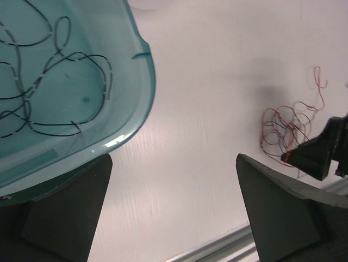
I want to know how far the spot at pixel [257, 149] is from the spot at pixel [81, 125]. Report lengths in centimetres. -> Somewhere around 31.8 centimetres.
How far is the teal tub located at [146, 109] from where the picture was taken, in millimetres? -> I'd estimate 221 millimetres.
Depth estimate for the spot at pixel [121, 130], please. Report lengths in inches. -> That's 8.2 inches.
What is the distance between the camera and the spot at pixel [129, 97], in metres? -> I'd say 0.237 metres.
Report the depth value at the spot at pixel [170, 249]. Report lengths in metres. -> Around 0.326 metres.
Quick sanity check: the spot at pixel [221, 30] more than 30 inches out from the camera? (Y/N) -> N
